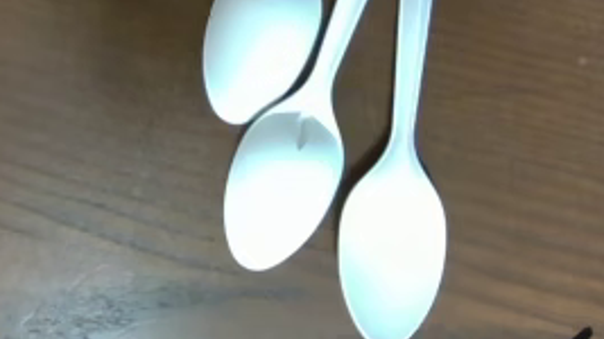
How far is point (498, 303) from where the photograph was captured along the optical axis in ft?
0.917

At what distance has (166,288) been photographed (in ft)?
0.853

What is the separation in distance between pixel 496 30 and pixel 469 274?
0.088 metres

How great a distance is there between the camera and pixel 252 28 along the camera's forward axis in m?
0.251

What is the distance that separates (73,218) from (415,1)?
0.143 m

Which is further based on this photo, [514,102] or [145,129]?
[514,102]

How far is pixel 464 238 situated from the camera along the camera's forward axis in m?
0.275

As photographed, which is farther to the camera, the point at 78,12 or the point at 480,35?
the point at 480,35

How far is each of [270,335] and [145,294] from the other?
0.047 meters

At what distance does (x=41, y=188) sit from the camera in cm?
25.0

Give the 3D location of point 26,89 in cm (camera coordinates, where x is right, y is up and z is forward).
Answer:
(-9.6, 2.8, 24.6)

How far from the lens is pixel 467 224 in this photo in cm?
27.5

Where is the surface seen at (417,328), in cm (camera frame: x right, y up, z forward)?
(4.1, -5.7, 27.6)

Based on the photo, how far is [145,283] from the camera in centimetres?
25.9

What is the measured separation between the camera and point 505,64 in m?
0.272

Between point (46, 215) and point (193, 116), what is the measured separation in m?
0.062

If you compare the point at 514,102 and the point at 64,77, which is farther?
the point at 514,102

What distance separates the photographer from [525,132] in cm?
27.5

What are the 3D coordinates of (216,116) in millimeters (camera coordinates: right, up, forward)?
(-31, 19, 257)

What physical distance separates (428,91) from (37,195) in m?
0.143

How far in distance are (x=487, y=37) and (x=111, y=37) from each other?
0.133m
